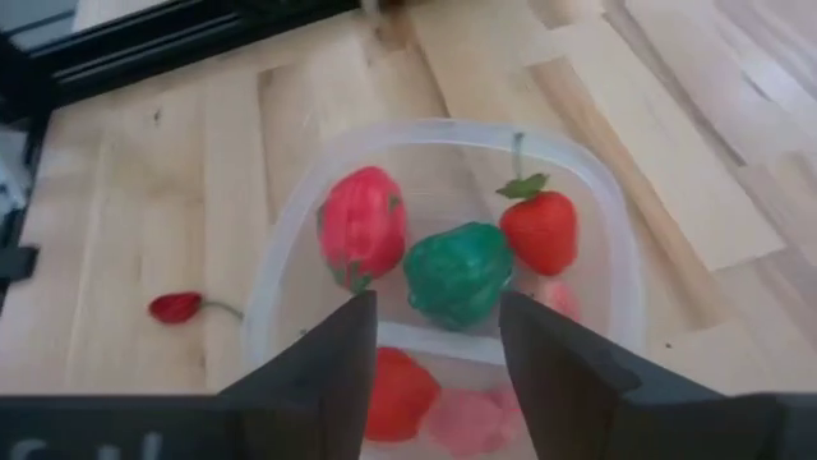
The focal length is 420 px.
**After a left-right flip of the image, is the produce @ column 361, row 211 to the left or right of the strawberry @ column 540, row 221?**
right

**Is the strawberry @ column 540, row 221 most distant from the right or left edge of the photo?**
left

